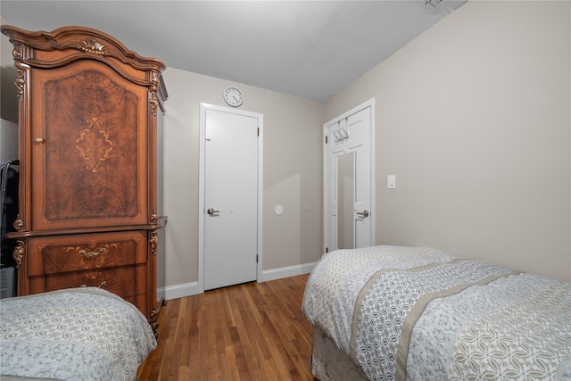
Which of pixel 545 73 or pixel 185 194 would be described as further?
pixel 185 194

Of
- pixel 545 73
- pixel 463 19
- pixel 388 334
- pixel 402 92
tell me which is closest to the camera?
pixel 388 334

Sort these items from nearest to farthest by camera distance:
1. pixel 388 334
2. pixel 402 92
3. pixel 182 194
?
pixel 388 334 → pixel 402 92 → pixel 182 194

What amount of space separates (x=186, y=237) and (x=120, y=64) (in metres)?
1.67

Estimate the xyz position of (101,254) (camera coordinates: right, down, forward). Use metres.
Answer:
(-1.25, 0.44, 1.42)

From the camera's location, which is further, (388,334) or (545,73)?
(545,73)

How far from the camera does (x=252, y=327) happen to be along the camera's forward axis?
5.81ft

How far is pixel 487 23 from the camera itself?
4.52 feet

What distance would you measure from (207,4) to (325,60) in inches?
45.6

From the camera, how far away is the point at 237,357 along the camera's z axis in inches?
57.0

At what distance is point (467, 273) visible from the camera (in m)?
1.08

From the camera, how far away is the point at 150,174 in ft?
5.20

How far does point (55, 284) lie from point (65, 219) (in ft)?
1.34

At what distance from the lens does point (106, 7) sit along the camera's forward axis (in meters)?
1.53

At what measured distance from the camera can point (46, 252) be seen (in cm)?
131

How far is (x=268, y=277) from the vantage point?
9.01 ft

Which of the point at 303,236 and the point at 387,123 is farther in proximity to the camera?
the point at 303,236

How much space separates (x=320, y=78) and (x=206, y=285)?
2.77 metres

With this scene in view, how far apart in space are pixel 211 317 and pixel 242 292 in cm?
54

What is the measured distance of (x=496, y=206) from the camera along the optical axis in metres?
1.34

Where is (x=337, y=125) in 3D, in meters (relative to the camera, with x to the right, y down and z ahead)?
(0.70, -0.87, 2.79)

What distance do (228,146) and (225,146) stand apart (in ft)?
0.14

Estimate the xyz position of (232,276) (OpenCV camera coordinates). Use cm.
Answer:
(-65, 105, 257)
